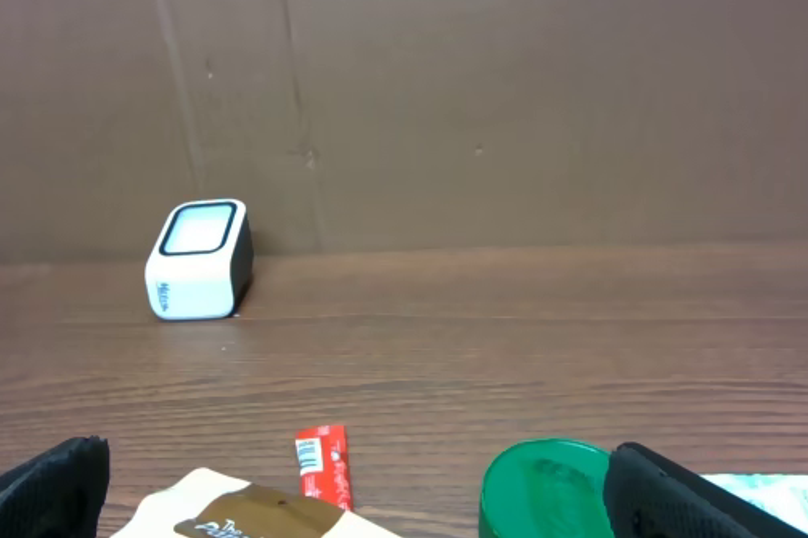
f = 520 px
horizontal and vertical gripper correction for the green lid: 7 cm right, then 9 cm down
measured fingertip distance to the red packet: 26 cm
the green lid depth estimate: 19 cm
